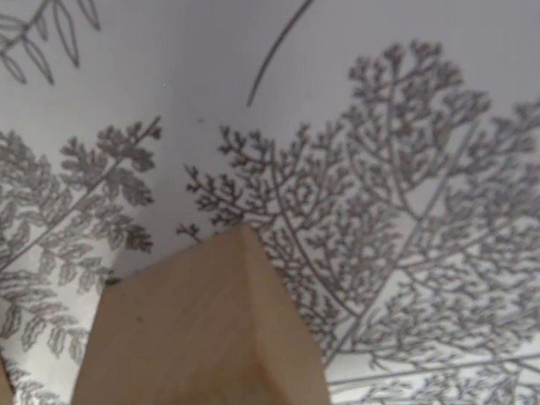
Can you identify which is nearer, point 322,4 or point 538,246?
point 322,4

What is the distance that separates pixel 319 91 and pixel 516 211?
3.5 cm

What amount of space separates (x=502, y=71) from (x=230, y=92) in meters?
0.035

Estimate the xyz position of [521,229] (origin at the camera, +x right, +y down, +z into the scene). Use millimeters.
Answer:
(36, 4, 86)

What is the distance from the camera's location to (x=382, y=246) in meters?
0.086

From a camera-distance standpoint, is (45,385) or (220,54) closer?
(220,54)

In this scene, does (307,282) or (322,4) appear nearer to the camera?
(322,4)

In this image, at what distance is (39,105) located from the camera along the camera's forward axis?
0.222 feet

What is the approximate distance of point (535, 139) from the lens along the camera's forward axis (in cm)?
8.0

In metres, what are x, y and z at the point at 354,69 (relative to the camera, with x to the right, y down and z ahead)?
(0.010, -0.016, 0.072)

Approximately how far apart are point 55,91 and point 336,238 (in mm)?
48

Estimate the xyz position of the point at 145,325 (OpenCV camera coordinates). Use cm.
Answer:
(-1.9, 1.7, 7.3)

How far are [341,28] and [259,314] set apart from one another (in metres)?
0.036

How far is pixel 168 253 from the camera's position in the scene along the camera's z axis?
8.2 cm

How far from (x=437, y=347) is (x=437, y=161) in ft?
0.112

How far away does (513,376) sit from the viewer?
0.332 feet

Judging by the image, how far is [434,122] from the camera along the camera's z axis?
3.02 inches

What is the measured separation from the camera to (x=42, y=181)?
7.3 centimetres

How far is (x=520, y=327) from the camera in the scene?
9.6cm

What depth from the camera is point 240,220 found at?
0.081 m
